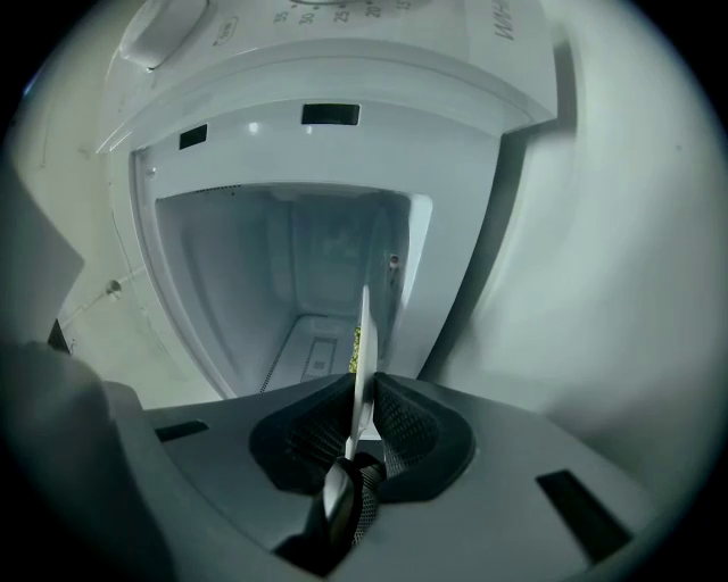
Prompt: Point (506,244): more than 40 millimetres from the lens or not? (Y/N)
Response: Y

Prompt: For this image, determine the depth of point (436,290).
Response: Approx. 9.5 centimetres

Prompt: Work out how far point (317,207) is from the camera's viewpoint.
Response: Approx. 29.8 centimetres

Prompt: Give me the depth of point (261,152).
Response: Approx. 6.1 centimetres

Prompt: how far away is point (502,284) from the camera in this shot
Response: Approx. 8.1 centimetres

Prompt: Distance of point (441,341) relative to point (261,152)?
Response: Approx. 17.3 centimetres

